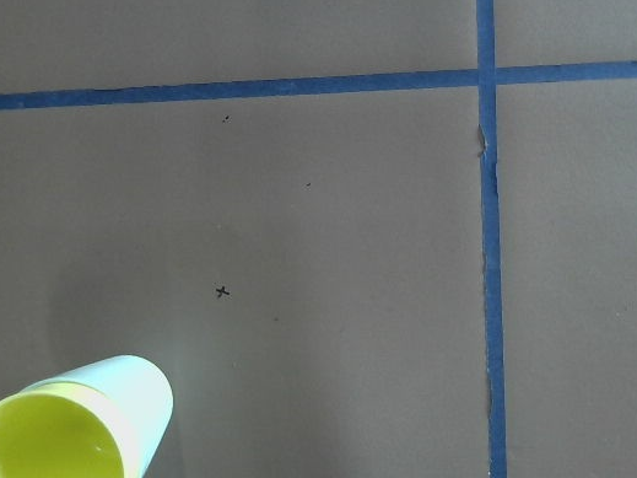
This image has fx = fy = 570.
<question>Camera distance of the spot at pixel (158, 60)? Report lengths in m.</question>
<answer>0.343m</answer>
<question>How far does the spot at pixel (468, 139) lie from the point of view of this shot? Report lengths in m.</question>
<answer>0.337m</answer>
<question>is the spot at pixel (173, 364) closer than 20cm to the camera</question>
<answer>no</answer>
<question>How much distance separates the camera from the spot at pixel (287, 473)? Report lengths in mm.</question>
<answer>356mm</answer>
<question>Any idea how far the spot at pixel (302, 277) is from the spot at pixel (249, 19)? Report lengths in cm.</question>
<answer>15.9cm</answer>
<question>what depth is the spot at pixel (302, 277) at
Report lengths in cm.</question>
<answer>34.7cm</answer>
